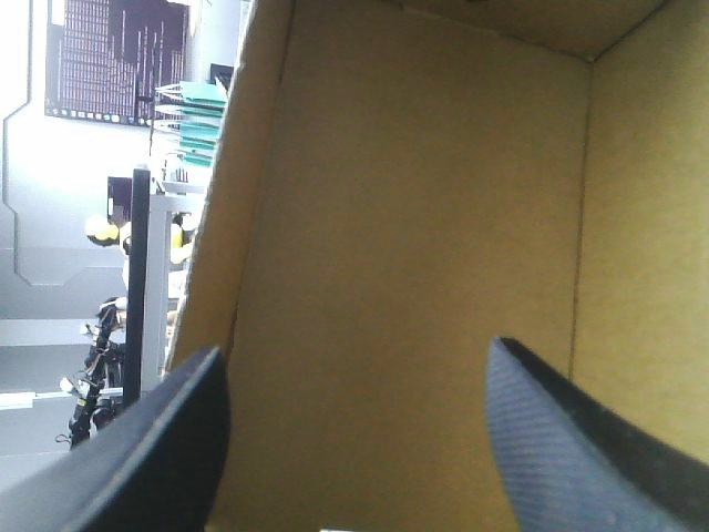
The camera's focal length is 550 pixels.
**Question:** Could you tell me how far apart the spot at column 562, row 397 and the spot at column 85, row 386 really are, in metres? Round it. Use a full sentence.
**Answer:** Measured point to point, the spot at column 562, row 397 and the spot at column 85, row 386 are 2.0 m apart.

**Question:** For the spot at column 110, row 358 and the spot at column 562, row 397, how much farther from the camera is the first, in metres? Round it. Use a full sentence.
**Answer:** Seen from the camera, the spot at column 110, row 358 lies further off than the spot at column 562, row 397 by about 1.9 m.

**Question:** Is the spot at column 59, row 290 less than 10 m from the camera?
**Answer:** Yes.

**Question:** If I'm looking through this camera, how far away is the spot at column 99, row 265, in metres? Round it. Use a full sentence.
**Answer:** In this image, the depth of the spot at column 99, row 265 is roughly 4.8 m.

